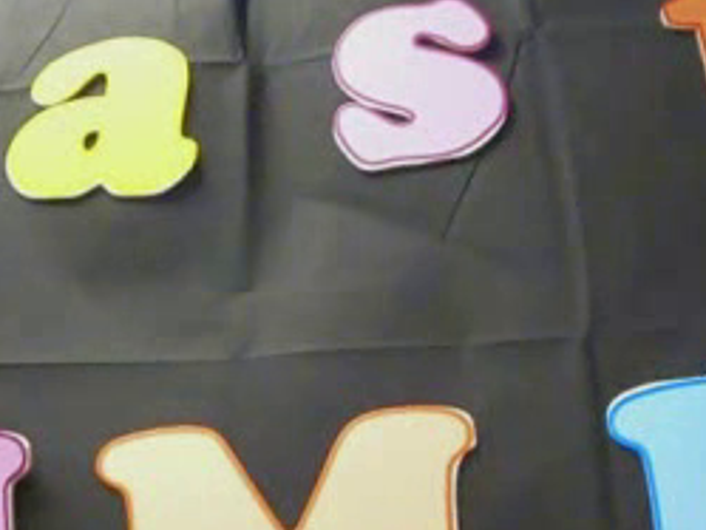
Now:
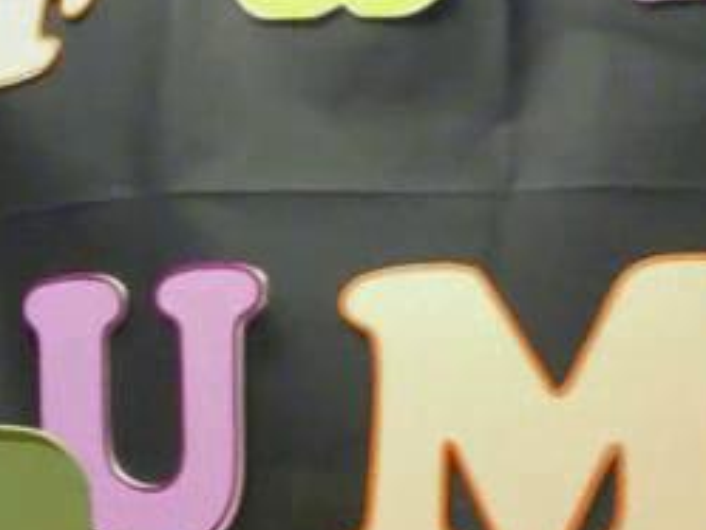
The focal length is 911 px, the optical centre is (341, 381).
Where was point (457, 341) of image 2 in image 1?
[200, 496]
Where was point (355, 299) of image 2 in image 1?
[110, 461]
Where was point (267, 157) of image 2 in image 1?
[33, 330]
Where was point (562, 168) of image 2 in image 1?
[290, 334]
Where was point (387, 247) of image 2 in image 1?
[137, 413]
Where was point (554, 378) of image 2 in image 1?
[285, 525]
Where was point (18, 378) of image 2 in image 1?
out of view
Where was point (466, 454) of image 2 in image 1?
out of view
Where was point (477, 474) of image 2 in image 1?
out of view
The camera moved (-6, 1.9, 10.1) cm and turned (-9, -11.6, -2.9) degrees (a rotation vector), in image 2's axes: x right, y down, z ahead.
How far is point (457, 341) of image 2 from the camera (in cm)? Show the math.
Same point in image 1: (200, 496)
Lens distortion: too large to triangulate
Depth by eye ~ 73.8 cm
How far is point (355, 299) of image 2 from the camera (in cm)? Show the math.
Same point in image 1: (110, 461)
Lens distortion: too large to triangulate
Depth by eye ~ 77.7 cm
